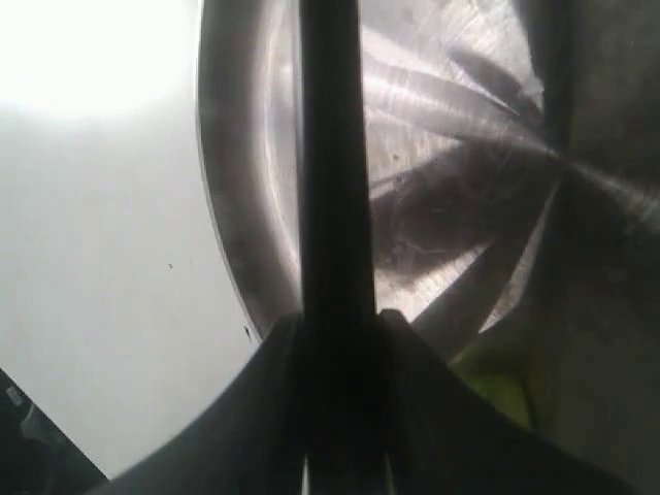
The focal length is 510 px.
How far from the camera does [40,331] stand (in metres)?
0.396

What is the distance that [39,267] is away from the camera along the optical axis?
368mm

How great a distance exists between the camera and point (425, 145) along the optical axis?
0.147m

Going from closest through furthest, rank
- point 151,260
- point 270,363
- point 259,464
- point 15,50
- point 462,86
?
point 259,464
point 270,363
point 462,86
point 151,260
point 15,50

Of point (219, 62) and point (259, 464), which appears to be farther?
point (219, 62)

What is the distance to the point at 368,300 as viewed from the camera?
100 mm

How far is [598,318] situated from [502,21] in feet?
0.257

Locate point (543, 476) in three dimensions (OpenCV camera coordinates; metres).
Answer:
(0.024, 0.028, 0.058)

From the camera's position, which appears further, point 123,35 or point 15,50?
point 15,50

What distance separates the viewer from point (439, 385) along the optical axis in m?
0.084

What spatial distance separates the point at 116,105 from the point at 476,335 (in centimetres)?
21.1

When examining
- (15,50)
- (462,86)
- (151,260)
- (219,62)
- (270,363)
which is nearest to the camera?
(270,363)

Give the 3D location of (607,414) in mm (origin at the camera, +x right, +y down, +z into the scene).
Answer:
(70, 47, 129)

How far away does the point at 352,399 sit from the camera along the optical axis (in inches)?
3.79

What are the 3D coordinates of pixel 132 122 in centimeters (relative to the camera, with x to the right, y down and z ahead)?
(-9.7, -5.1, 25.4)

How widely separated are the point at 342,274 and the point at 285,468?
36mm

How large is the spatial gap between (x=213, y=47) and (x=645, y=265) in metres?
0.155

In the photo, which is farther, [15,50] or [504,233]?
[15,50]

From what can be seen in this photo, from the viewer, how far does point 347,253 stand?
99 millimetres

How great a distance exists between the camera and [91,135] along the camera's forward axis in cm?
28.3

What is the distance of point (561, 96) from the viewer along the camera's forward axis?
0.126 m

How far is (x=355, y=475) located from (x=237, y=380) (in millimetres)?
28

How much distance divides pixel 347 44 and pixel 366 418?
7.4 centimetres
